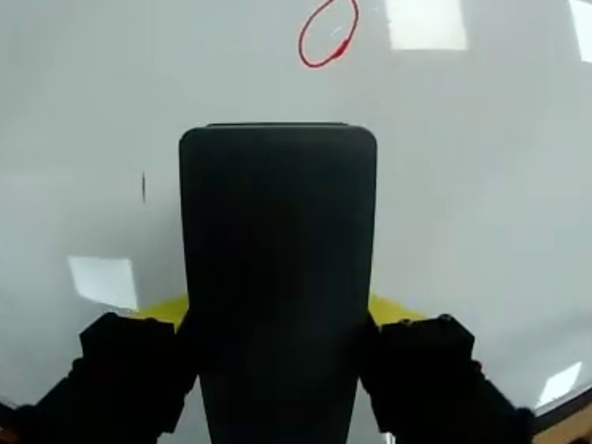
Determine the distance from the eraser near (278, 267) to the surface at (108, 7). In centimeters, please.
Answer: ~17.9 centimeters
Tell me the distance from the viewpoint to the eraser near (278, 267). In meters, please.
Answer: About 0.086 meters.
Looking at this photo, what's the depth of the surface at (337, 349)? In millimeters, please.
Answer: Approximately 94 millimeters.
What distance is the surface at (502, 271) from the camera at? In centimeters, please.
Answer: Roughly 18.1 centimeters.
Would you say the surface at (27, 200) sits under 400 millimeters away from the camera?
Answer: yes
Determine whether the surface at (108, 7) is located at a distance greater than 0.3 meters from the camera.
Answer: no
